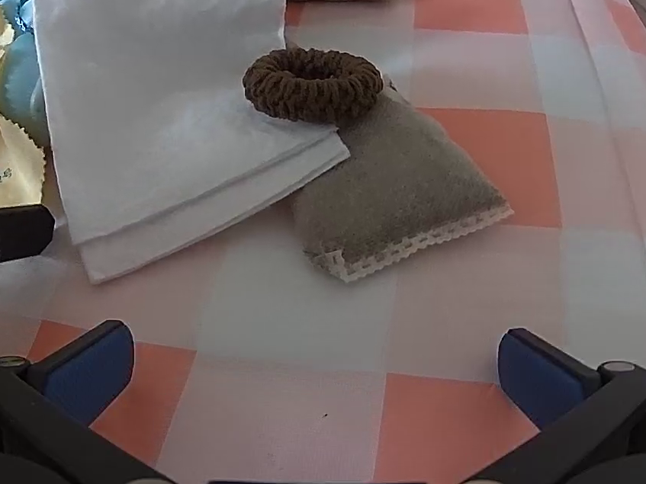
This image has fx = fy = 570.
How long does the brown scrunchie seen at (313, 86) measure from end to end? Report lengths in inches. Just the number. 1.9
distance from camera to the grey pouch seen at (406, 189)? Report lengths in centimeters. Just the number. 17.6
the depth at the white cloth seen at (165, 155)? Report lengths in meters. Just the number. 0.191
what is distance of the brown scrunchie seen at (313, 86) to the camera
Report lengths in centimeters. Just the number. 18.2
